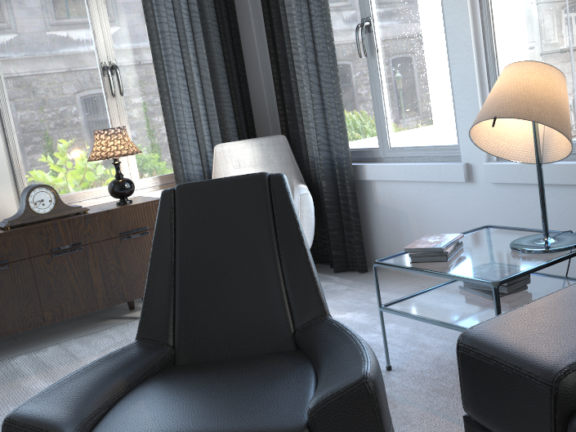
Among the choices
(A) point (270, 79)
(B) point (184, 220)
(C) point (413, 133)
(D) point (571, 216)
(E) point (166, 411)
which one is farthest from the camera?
(A) point (270, 79)

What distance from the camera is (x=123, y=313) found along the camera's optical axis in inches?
159

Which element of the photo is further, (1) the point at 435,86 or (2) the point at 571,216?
(1) the point at 435,86

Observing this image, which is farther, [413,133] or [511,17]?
[413,133]

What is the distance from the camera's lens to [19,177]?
3920 millimetres

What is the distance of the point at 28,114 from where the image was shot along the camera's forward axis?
3954 mm

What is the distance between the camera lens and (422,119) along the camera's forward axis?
3583 mm

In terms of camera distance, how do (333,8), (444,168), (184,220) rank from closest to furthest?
(184,220) → (444,168) → (333,8)

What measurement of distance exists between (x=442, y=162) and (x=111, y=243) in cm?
169

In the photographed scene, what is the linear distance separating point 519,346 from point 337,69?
2.56m

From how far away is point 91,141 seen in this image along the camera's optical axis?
413 cm

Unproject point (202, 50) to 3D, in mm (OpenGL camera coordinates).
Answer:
(-498, 968, -4265)

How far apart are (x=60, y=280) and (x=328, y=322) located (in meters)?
2.06

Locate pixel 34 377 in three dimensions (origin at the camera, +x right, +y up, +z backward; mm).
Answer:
(-1094, -701, -3212)

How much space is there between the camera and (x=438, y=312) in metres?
2.41

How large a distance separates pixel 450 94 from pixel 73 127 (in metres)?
2.07

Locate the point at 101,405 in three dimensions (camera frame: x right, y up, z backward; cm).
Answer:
(-44, -45, -174)

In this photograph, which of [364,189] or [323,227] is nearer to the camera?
[364,189]

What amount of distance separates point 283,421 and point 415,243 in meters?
1.14

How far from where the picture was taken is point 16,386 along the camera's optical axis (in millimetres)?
3130

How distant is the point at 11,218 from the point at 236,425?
8.05 feet

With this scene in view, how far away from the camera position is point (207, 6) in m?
4.25

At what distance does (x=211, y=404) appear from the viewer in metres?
1.64
